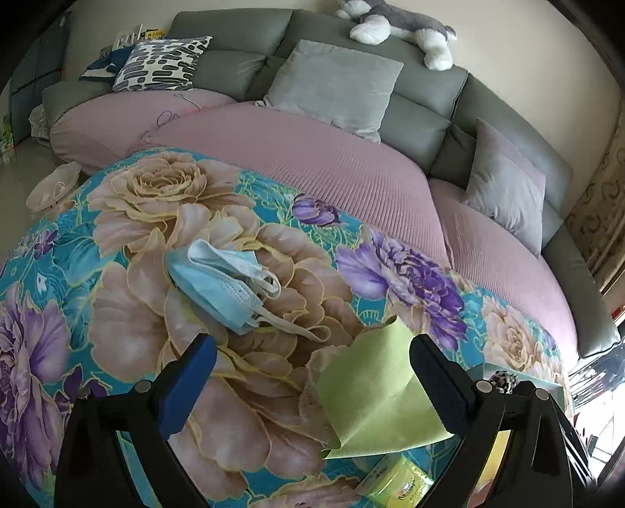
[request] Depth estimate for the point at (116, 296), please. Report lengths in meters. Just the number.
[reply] 0.165
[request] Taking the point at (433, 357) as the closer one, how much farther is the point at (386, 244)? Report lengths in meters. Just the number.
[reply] 0.248
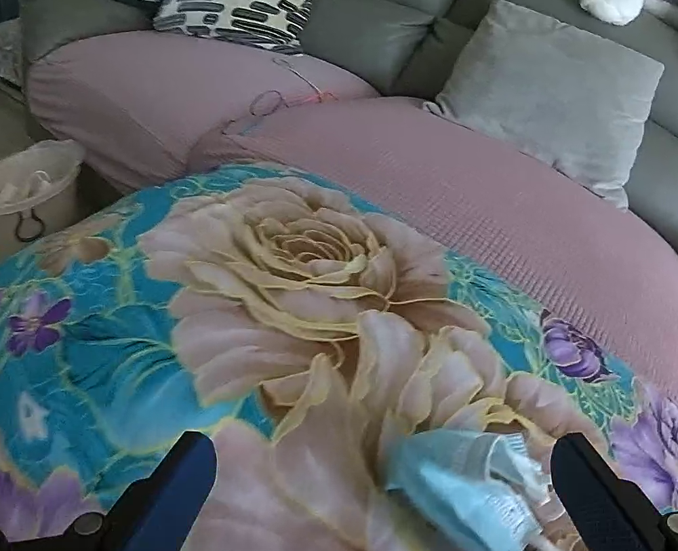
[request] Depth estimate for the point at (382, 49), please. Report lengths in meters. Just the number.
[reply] 0.906
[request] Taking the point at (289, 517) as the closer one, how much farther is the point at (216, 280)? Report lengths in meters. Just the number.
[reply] 0.095
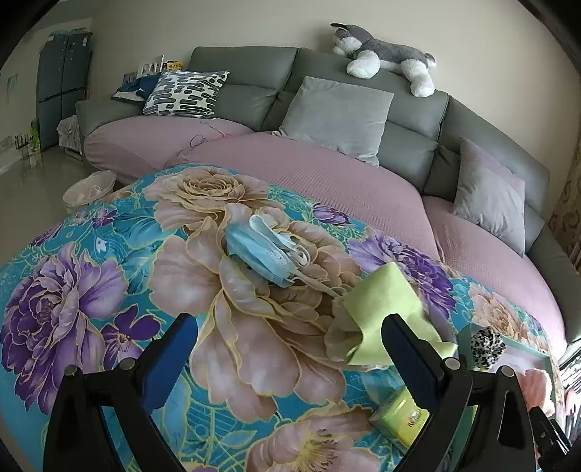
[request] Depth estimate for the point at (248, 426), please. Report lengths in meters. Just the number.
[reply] 0.130
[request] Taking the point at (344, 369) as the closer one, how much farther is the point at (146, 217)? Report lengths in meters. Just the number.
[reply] 0.095
